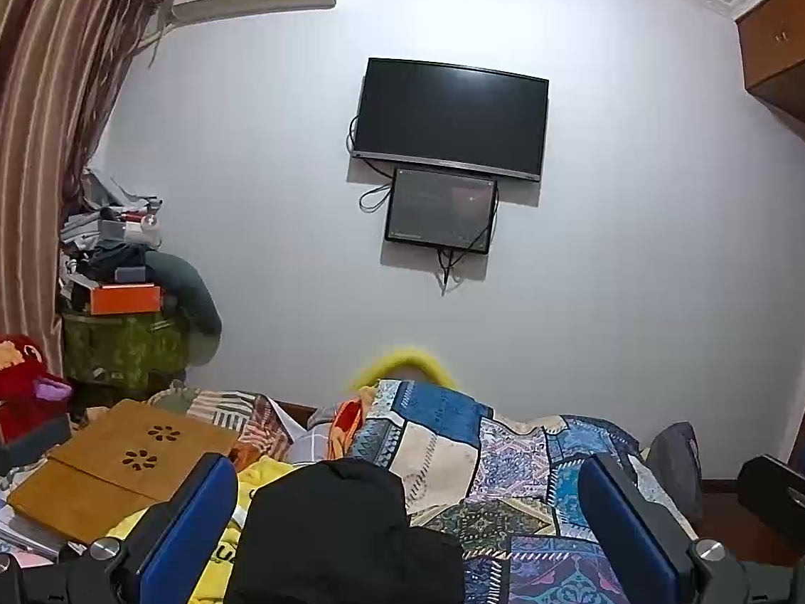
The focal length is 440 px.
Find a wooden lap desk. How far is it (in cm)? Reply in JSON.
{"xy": [122, 469], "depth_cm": 67.1}
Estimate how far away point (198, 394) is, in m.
1.182
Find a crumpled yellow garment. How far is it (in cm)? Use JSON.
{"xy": [212, 595], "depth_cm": 40.4}
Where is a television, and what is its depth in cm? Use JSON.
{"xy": [450, 117], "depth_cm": 150.3}
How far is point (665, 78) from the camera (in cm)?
143.7
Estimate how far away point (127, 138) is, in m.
1.660
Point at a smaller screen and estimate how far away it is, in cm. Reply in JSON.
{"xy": [440, 209], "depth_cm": 156.8}
